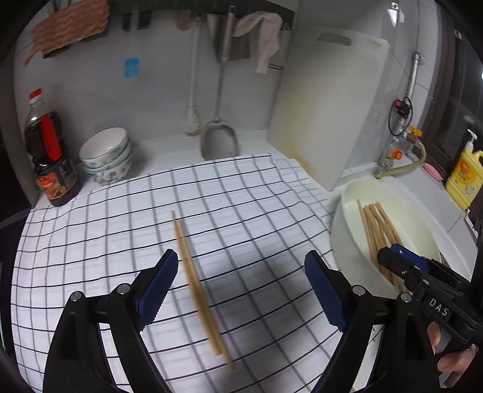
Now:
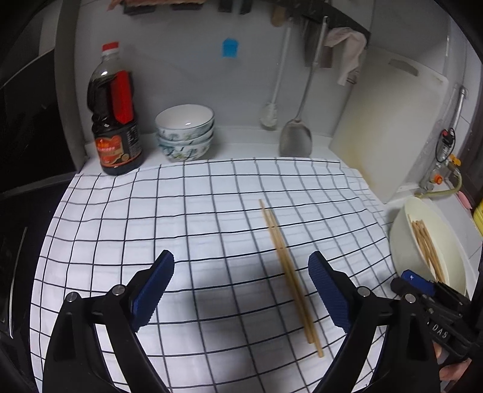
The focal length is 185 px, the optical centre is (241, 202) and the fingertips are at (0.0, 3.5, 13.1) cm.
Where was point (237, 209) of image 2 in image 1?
[150, 224]
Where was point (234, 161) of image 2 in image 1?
[151, 176]
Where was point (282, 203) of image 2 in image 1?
[196, 211]
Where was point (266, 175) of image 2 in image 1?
[182, 184]
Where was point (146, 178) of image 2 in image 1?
[79, 206]
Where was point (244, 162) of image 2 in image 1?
[160, 175]
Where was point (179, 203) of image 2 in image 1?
[103, 225]
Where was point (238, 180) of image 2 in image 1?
[153, 194]
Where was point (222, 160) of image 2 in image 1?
[140, 177]
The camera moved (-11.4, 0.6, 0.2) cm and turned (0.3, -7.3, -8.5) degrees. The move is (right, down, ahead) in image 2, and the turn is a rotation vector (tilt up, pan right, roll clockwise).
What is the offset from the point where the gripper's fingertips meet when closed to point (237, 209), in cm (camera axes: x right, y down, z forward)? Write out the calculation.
In image 1: (150, 224)
Lens distortion: too large to triangulate
Depth ≈ 30.0 cm
Right of the camera = (x - centre x) × depth / focal length = (237 - 241) × 30.0 / 185 = -0.6 cm
Down from the camera = (y - centre y) × depth / focal length = (209 - 202) × 30.0 / 185 = 1.1 cm
Offset = (right, down, depth) - fingertips = (-0.6, 1.1, 30.0) - (0.0, 3.5, 13.1) = (-0.6, -2.4, 16.9) cm
Is that point where the fingertips would close? no
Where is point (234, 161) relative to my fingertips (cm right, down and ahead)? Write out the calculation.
In image 1: (151, 176)
Lens distortion: too large to triangulate
Depth ≈ 36.0 cm
Right of the camera = (x - centre x) × depth / focal length = (234 - 241) × 36.0 / 185 = -1.4 cm
Down from the camera = (y - centre y) × depth / focal length = (161 - 202) × 36.0 / 185 = -8.0 cm
Offset = (right, down, depth) - fingertips = (-1.4, -8.0, 36.0) - (0.0, 3.5, 13.1) = (-1.4, -11.5, 22.9) cm
Is that point where the fingertips would close? no
